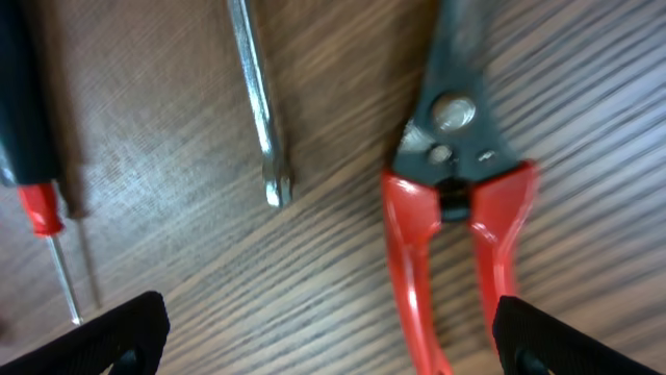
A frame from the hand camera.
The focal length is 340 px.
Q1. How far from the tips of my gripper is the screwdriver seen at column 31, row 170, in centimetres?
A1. 12.1

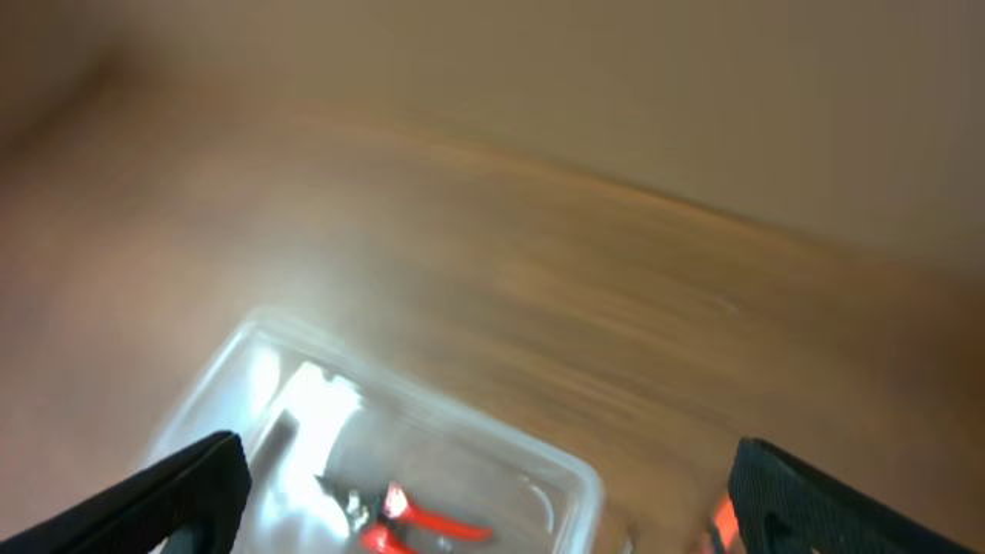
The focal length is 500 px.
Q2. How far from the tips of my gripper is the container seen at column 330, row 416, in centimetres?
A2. 42.1

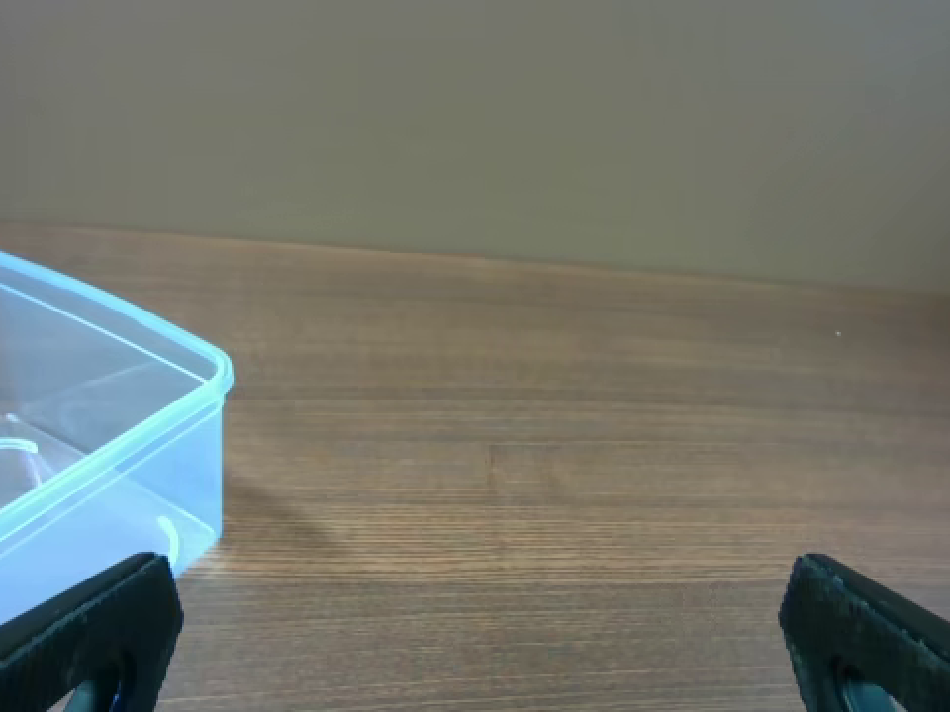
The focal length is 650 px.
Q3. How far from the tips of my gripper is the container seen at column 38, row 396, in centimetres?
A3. 34.2

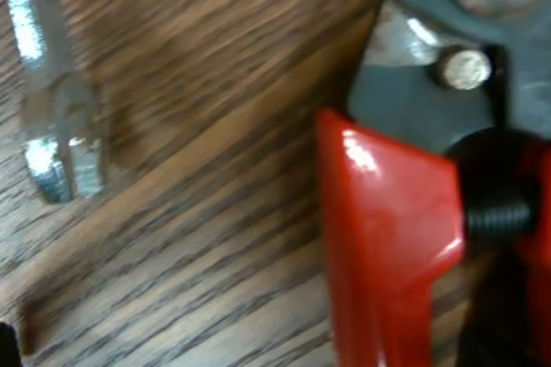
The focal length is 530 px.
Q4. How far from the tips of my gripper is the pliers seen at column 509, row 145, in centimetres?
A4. 5.7

